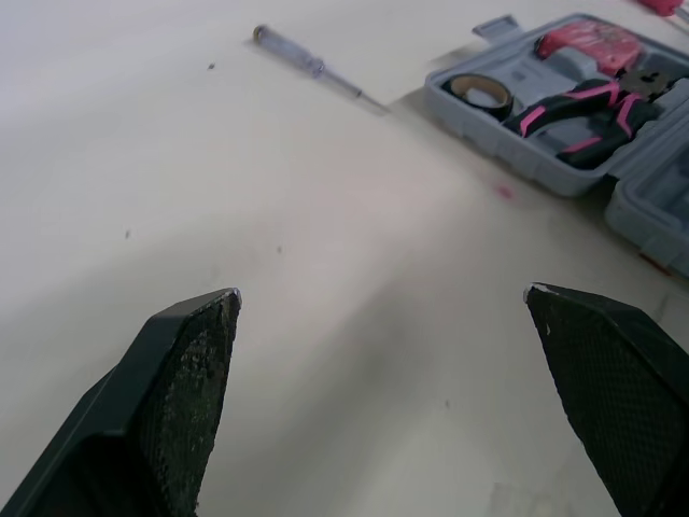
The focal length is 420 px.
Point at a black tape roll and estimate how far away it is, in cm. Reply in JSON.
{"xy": [458, 85], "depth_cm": 25.0}
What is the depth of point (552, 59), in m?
0.289
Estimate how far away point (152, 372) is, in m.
0.061
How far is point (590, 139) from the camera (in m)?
0.219
